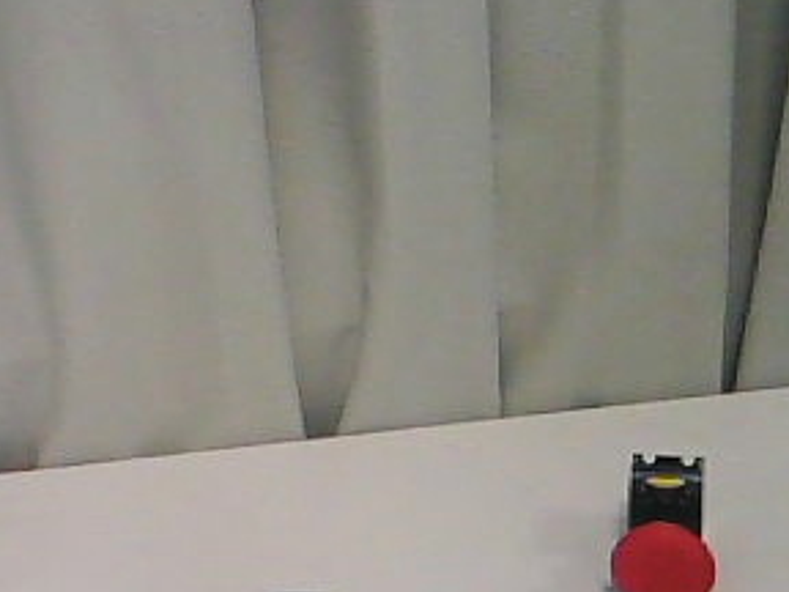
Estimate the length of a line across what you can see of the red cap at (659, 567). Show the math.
True size ≈ 3.7 cm
Edge pixels: (612, 567), (713, 567)
Size in pixels = 713 - 612 = 101 px
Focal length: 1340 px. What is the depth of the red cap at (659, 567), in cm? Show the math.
Depth = focal length * true size / size in pixels = 1340 * 3.7 / 101 = 49.1 cm
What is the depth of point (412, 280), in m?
0.649
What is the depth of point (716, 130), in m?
0.633
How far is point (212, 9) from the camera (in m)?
0.585
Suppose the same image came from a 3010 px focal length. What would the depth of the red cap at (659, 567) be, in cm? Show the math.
Depth = focal length * true size / size in pixels = 3010 * 3.7 / 101 = 110.3 cm
